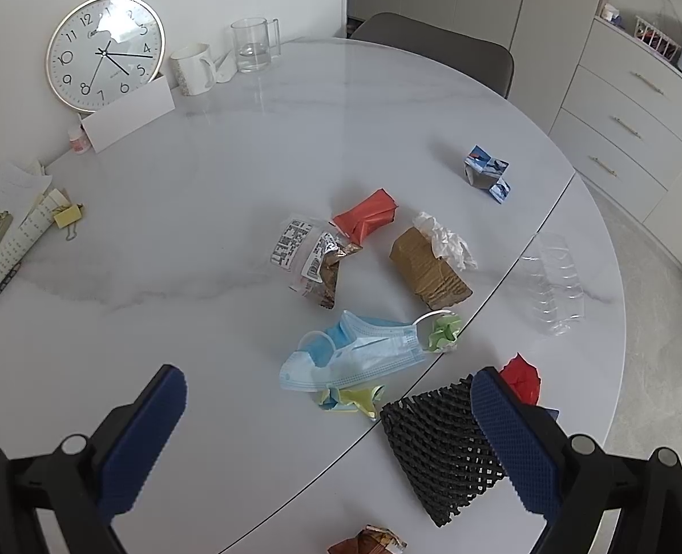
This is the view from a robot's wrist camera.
Operator: Identify the one closer to the camera: the point at [524, 255] or the point at [300, 393].
Robot: The point at [300, 393] is closer.
Operator: depth of the point at [165, 148] relative to the point at [315, 460], how much more
Round it.
Robot: Around 24 cm, I think.
Operator: Estimate how far from the lens the point at [146, 417] is. Round it.
Robot: Approximately 8 cm.
Operator: Tell me which of the point at [76, 465] and the point at [266, 70] sits nearer to the lens.
Robot: The point at [76, 465] is closer to the camera.
